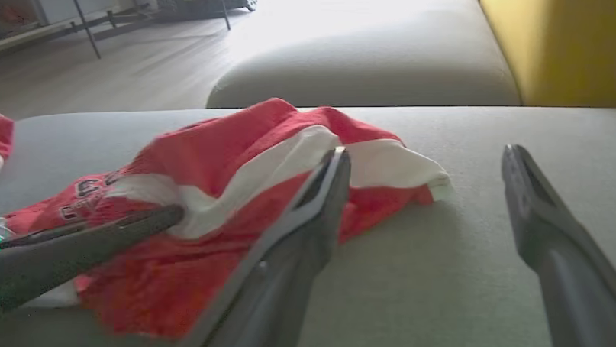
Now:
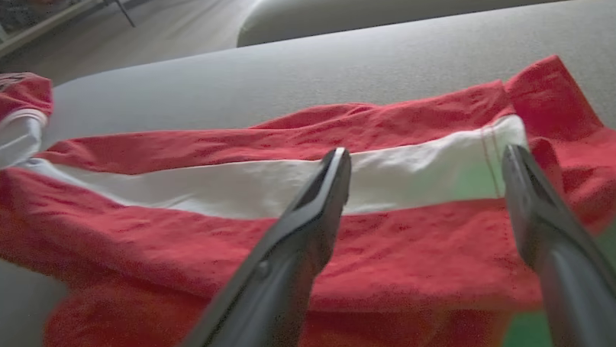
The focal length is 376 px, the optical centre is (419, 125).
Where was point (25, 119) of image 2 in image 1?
out of view
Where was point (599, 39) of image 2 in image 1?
[538, 151]
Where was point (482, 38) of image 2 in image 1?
[440, 137]
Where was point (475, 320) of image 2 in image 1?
out of view
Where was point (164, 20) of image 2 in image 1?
[132, 56]
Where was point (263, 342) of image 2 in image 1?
on the gripper
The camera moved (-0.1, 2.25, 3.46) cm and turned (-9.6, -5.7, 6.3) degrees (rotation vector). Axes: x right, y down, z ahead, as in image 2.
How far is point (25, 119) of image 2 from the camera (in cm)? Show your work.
Match in image 1: out of view, so can't triangulate
Depth by eye ≈ 32.5 cm
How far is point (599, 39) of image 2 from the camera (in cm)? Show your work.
Match in image 1: (538, 151)
Lens distortion: small
Without the rotation = (538, 151) rotated by (9.6, 5.7, -6.3) degrees = (580, 72)
Parallax in y = 72 − 39 = 33 px
Pixels from centre = 72 − 125 = -53 px
Depth = (focal length × move down − pixels from centre × move ahead) ÷ parallax = (376 × 2.25 − (-53) × 3.46) ÷ 33 = (846 − (-183.38)) ÷ 33 = 1029.38 ÷ 33 = 31.2 cm
